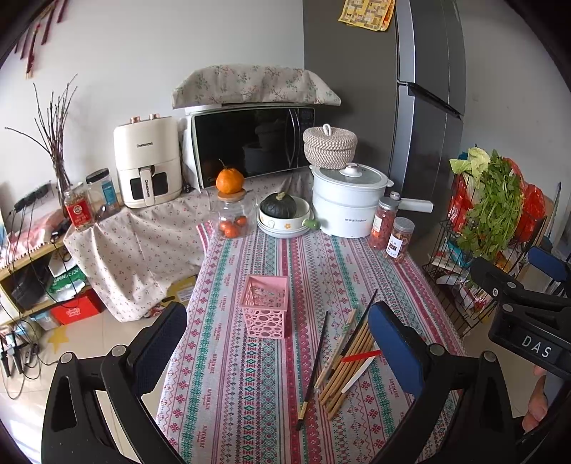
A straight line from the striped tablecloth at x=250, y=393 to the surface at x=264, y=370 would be 0.051m long.
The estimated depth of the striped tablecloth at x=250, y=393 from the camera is 0.300m.
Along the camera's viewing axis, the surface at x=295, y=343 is 0.385m out.
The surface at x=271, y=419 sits 0.260m from the camera.
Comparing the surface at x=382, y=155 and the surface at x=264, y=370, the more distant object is the surface at x=382, y=155.
